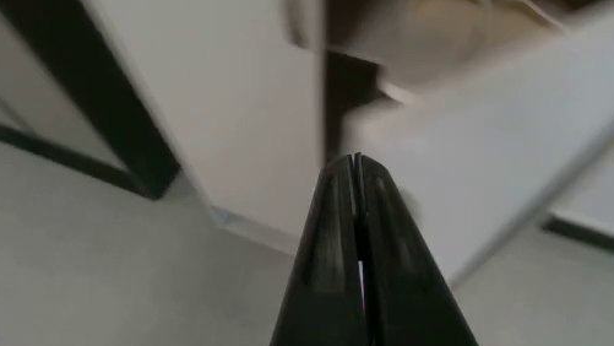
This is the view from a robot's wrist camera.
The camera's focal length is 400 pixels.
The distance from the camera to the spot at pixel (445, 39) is 42.0 centimeters.
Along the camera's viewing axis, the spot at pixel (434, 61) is 41.2 centimeters out.
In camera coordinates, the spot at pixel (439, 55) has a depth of 41.4 centimeters.
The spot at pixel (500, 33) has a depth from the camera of 41.6 centimeters.
